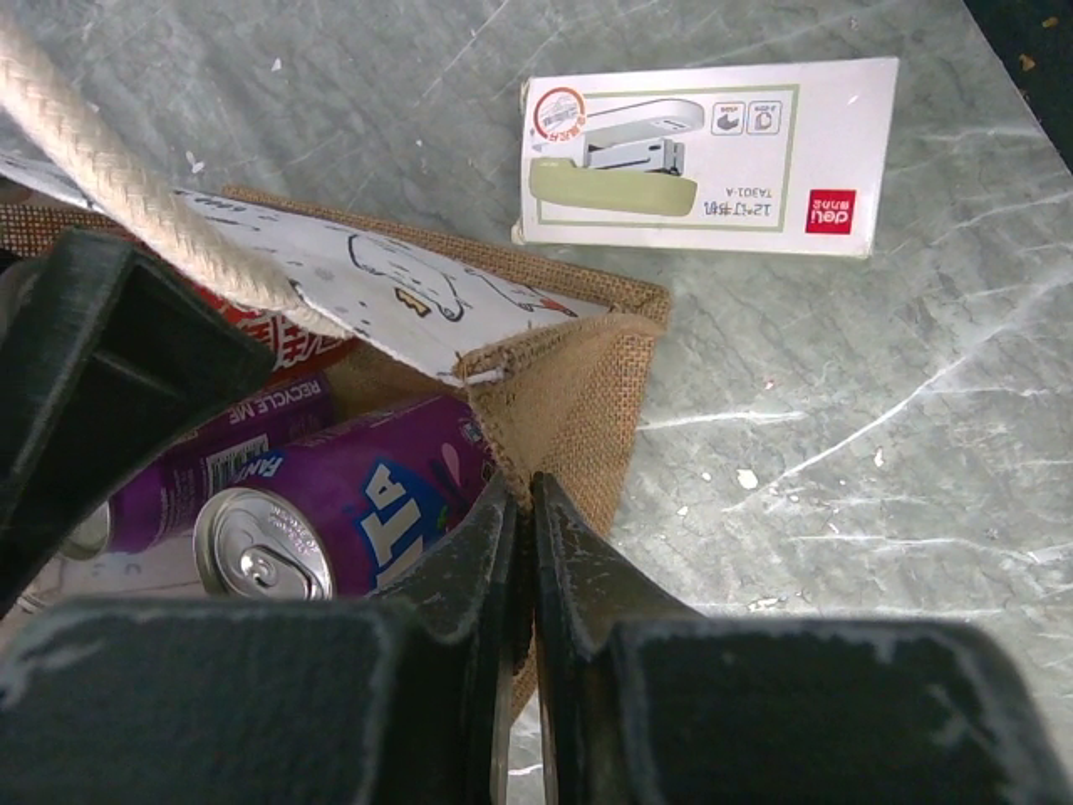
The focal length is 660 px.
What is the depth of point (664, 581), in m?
0.276
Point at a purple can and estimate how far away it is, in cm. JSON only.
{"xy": [158, 507], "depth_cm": 22.8}
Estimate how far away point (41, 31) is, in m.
0.332
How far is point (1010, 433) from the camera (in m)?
0.218
